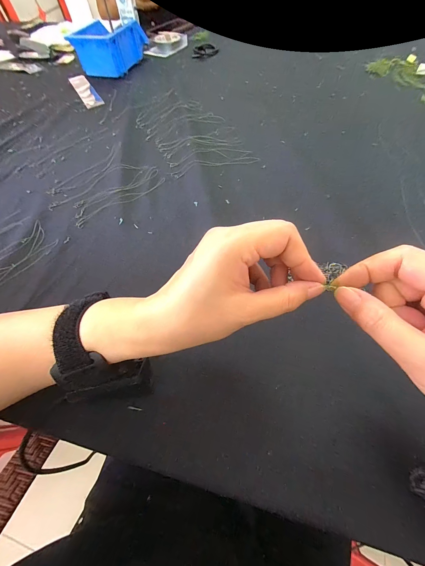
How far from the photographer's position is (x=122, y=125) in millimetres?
488

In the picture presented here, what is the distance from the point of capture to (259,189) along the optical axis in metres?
0.384

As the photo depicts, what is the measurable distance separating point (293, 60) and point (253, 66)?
0.351 feet

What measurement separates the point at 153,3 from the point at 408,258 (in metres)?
1.173

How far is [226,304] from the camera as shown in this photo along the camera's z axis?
0.151 meters

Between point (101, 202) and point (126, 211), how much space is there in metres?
0.049

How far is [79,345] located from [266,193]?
0.339 meters

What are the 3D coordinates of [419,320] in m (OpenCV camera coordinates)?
(0.127, 0.023, 0.144)

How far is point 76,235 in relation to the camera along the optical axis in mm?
343

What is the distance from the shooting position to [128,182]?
0.396 metres

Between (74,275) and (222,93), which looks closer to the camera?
(74,275)

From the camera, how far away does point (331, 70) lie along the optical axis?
22.74 inches

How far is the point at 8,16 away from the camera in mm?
1715

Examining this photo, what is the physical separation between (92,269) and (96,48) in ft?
2.039

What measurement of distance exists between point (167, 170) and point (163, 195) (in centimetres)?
6.5

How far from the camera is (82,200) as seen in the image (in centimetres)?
37.8

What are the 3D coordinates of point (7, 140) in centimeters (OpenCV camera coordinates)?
(-42.2, -29.3, 48.2)

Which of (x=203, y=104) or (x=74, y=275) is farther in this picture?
(x=203, y=104)

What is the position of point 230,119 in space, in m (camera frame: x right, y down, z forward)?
(0.037, -0.346, 0.495)

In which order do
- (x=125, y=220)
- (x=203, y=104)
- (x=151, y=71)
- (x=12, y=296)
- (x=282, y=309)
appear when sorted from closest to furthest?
(x=282, y=309)
(x=12, y=296)
(x=125, y=220)
(x=203, y=104)
(x=151, y=71)

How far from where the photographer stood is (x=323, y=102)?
20.69 inches

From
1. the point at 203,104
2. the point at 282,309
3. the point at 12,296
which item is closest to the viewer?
the point at 282,309

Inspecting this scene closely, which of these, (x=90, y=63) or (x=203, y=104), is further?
(x=90, y=63)
